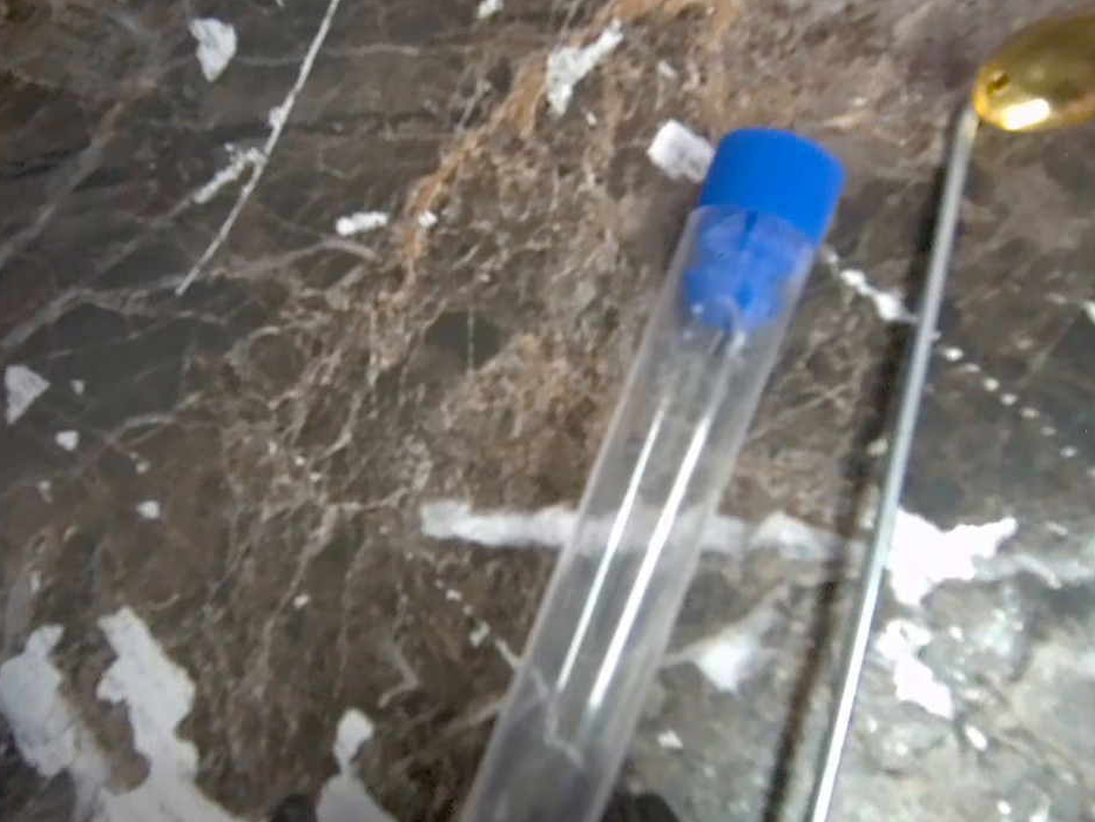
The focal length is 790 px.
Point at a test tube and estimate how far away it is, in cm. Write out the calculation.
Position in the image: (742, 262)
Endpoints: (542, 602), (665, 649)
Apparent span = √((665 - 542)² + (649 - 602)²) = 132 px
Real span ≈ 1.6 cm
Depth = focal length × real span / apparent span = 790 × 1.6 / 132 = 9.6 cm
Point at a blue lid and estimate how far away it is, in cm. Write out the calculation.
Position in the image: (772, 174)
Endpoints: (713, 158), (837, 201)
Apparent span = √((837 - 713)² + (201 - 158)²) = 131 px
Real span ≈ 1.6 cm
Depth = focal length × real span / apparent span = 790 × 1.6 / 131 = 9.6 cm
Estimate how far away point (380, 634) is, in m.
0.102
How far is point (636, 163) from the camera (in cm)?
10.7
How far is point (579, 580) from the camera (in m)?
0.101
